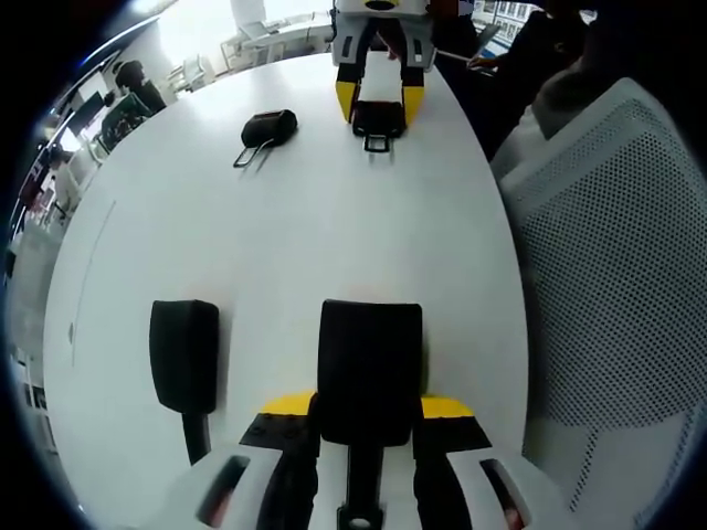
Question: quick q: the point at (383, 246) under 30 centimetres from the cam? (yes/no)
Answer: Yes.

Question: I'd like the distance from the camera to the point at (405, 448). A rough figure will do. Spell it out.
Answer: Eleven centimetres.

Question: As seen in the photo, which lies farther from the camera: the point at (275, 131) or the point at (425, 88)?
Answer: The point at (425, 88).

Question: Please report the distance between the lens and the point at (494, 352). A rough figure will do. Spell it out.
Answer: Thirteen centimetres.

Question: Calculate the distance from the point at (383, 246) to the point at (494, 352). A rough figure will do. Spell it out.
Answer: Ten centimetres.

